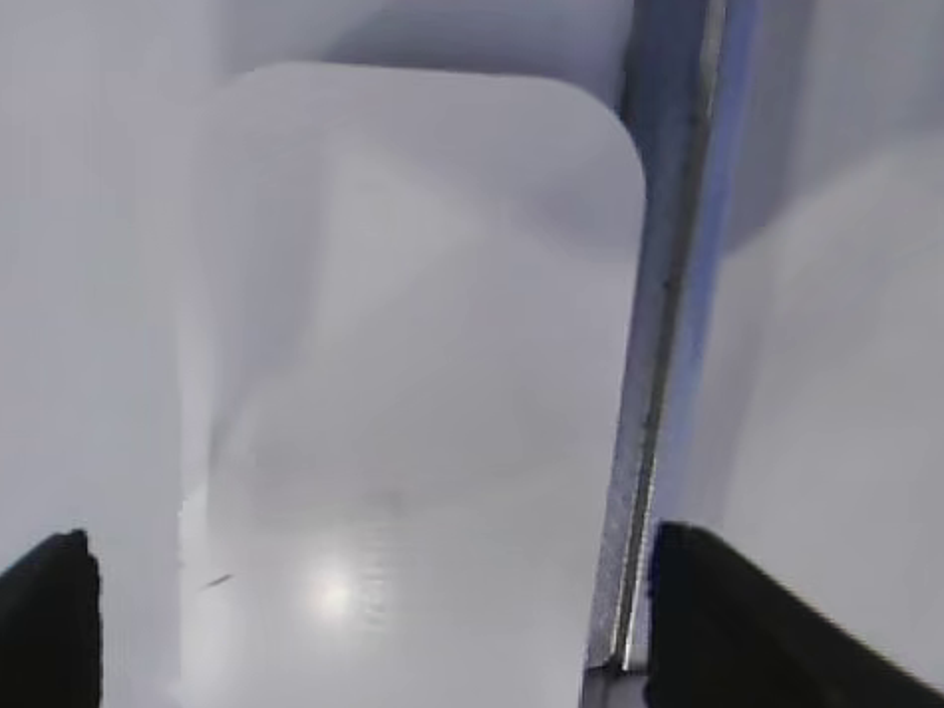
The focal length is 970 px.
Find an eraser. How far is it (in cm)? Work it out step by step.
Position in the image: (402, 464)
Opposite edges: (184, 452), (607, 493)
Apparent span = sqrt((607 - 184)^2 + (493 - 452)^2) = 425 px
Real span: about 6.0 cm
Depth = focal length * real span / apparent span = 970 * 6.0 / 425 = 13.7 cm
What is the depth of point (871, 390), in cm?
17.3
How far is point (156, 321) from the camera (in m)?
0.172
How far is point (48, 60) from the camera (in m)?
0.159
